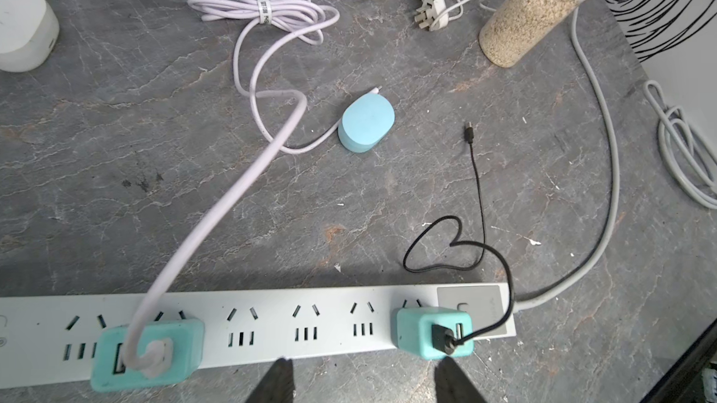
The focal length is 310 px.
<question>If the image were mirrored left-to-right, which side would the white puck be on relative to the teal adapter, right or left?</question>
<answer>right</answer>
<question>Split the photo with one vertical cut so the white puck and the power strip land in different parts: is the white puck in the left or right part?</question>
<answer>left</answer>
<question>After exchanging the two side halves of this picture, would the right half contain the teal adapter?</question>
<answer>yes</answer>
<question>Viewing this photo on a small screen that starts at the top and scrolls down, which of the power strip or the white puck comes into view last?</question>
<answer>the power strip</answer>
